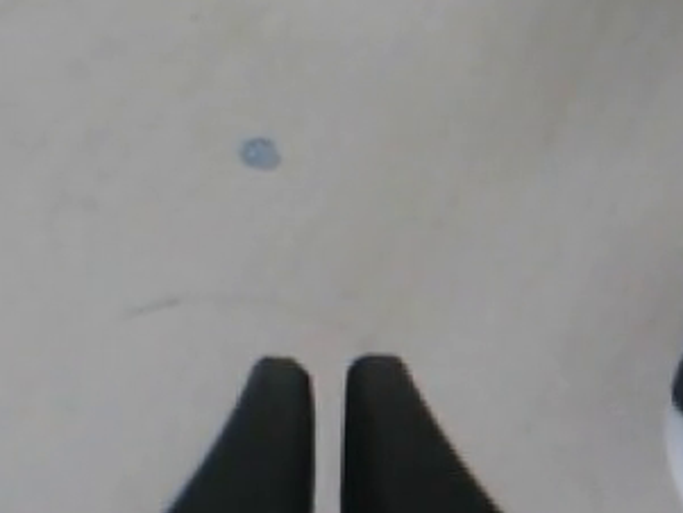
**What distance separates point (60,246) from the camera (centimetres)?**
14.5 centimetres

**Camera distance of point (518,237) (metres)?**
0.143 metres

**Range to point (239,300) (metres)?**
0.147 metres

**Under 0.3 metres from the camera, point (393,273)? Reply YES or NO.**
YES

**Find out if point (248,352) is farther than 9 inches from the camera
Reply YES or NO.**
NO

